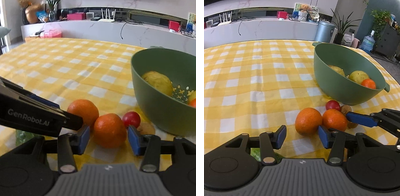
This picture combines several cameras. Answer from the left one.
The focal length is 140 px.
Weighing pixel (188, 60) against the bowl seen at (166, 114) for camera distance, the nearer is the bowl seen at (166, 114).
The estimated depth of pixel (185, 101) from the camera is 9.7 in.
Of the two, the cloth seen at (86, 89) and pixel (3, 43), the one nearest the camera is the cloth seen at (86, 89).
